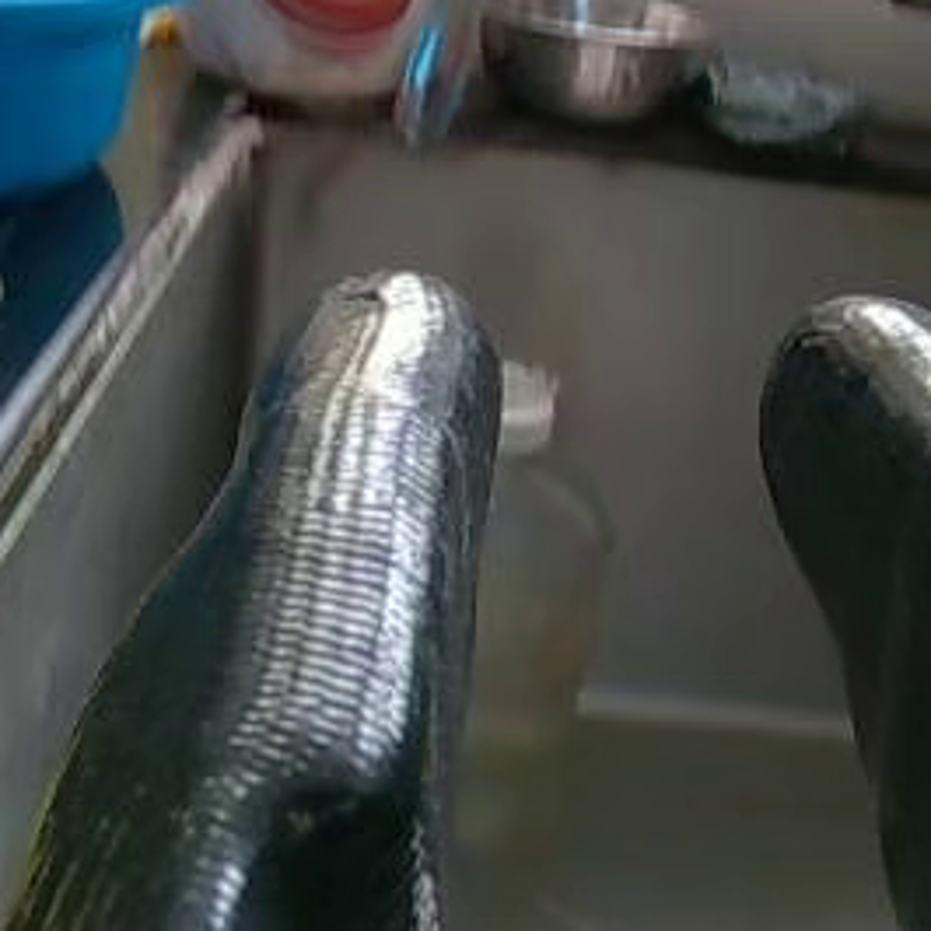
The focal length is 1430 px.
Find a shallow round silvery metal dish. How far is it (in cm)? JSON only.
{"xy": [575, 54], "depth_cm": 46.2}
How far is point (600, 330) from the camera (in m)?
0.49
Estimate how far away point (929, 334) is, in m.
0.09
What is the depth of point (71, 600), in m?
0.27
